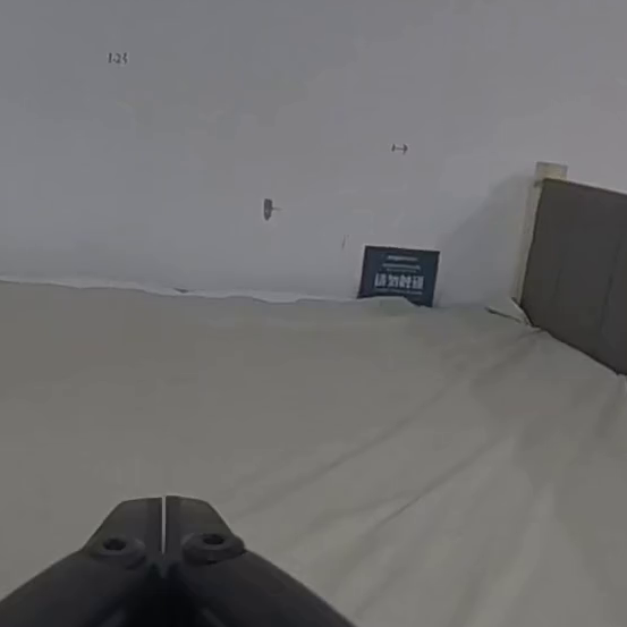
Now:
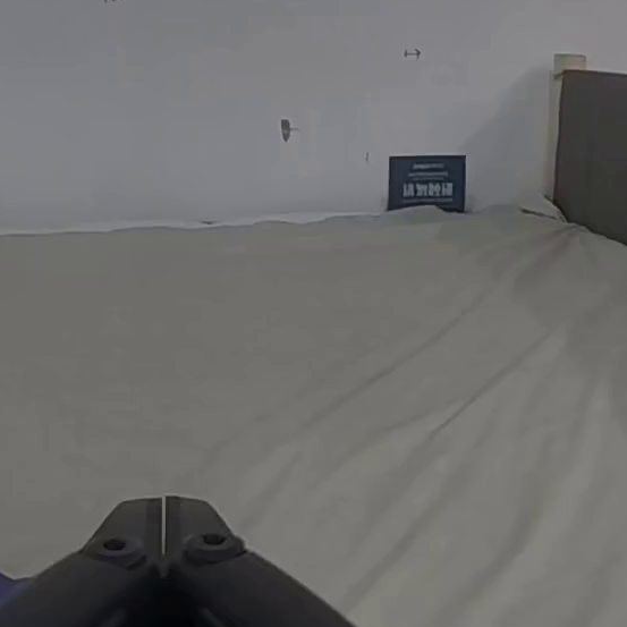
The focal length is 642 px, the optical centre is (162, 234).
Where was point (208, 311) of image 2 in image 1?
[175, 381]
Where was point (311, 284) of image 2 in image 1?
[277, 364]
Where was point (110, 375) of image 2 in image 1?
[76, 434]
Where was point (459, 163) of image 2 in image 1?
[432, 259]
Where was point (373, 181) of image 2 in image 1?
[347, 268]
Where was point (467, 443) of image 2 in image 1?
[413, 535]
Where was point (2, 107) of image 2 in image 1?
out of view
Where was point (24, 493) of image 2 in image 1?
out of view
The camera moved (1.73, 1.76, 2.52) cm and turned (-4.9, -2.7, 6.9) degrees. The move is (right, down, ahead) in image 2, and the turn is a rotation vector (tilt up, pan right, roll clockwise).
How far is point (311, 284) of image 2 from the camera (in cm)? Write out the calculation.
Match in image 1: (277, 364)
Lens distortion: small
Corrected for the turn = (277, 364) rotated by (4.9, 2.7, -6.9) degrees = (318, 292)
Shift in y = 292 − 284 = 8 px, too small to triangulate
Depth ≈ 89.4 cm
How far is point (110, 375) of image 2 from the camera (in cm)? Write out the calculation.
Match in image 1: (76, 434)
Lens distortion: too large to triangulate
Depth ≈ 66.7 cm
